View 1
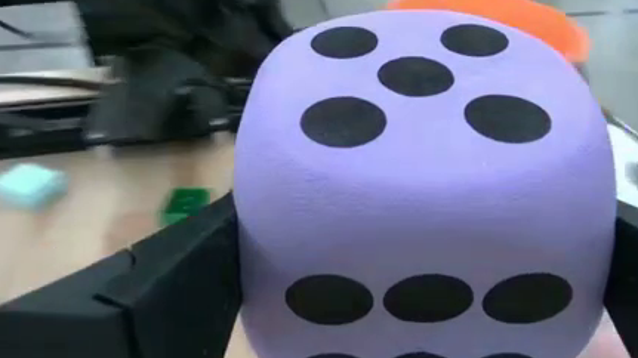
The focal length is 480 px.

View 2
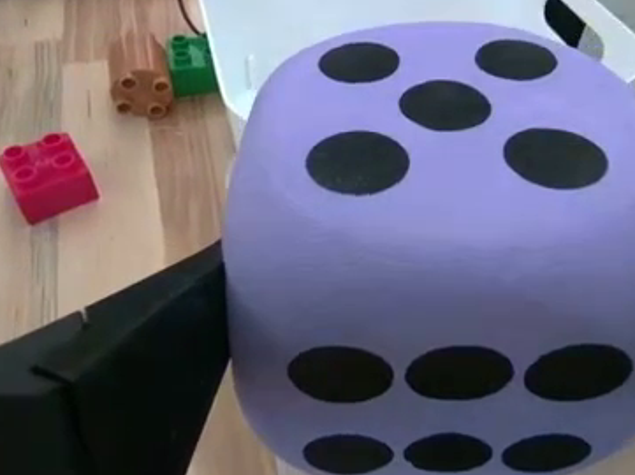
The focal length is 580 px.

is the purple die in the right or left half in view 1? right
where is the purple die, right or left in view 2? right
